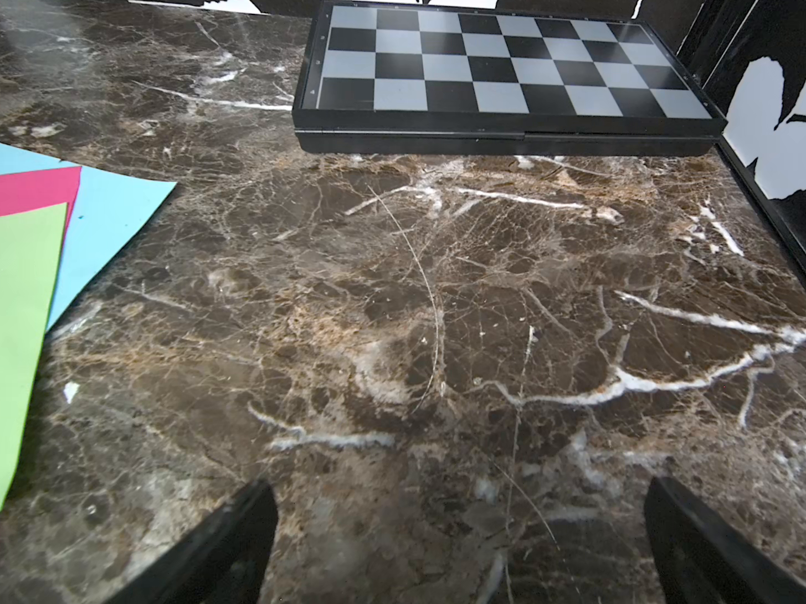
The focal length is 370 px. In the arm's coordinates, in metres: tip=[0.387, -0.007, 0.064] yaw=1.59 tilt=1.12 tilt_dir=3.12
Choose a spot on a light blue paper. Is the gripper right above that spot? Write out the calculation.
Light blue paper: pixel (115, 204)
Where the gripper would land: (443, 524)
Error right in the picture ~ -0.181 m
Error up in the picture ~ 0.134 m
Picture right, in the arm's axes = (cos(yaw), sin(yaw)) = (cos(1.59), sin(1.59)) = (-0.019, 1.000)
Picture up, in the arm's axes = (-sin(yaw), cos(yaw)) = (-1.000, -0.019)
Move = error right * picture right + error up * picture up = -0.181 * (-0.019, 1.000) + 0.134 * (-1.000, -0.019) = (-0.131, -0.184) m
Target = tip + move = (0.387, -0.007) + (-0.131, -0.184) = (0.256, -0.191) m
Length of the move = sqrt((-0.131)**2 + (-0.184)**2) = 0.226 m
Lined up (within 0.02 m)? 0.226 >= 0.02, so no
